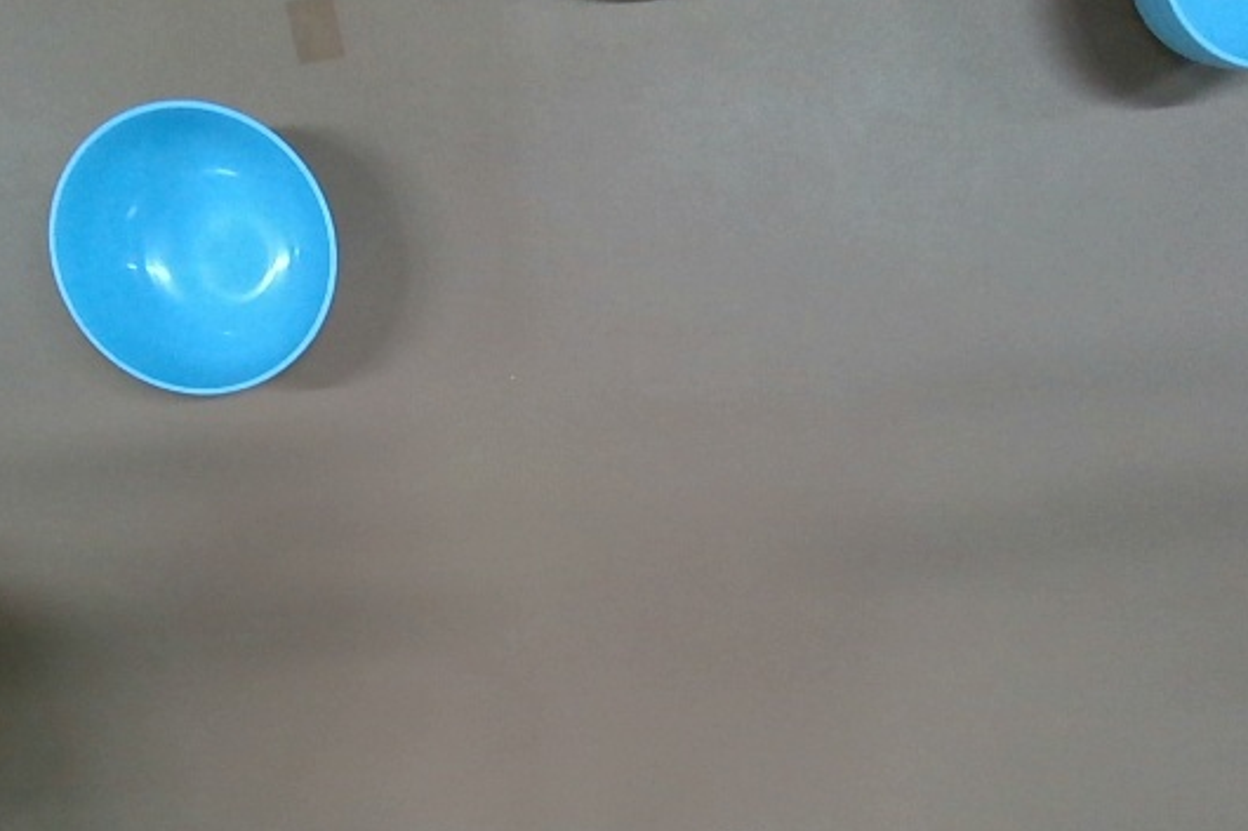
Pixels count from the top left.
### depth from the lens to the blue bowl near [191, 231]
Roughly 46.4cm.

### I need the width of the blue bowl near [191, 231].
13.3cm wide.

